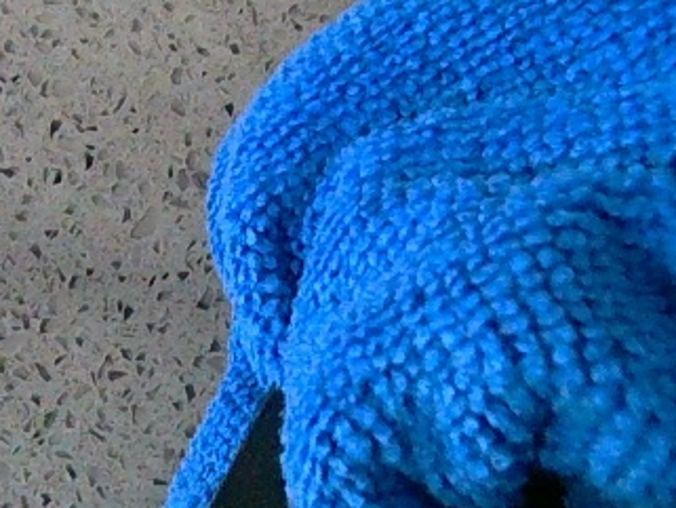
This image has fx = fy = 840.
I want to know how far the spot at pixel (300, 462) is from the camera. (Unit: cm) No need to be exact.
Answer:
about 7cm
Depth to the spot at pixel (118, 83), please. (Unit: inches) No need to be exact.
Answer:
about 5in
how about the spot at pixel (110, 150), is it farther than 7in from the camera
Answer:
no
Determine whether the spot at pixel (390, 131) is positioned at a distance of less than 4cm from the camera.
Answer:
no
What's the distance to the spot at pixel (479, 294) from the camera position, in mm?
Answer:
about 67mm
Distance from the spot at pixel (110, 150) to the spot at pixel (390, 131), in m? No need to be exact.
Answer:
about 0.06m
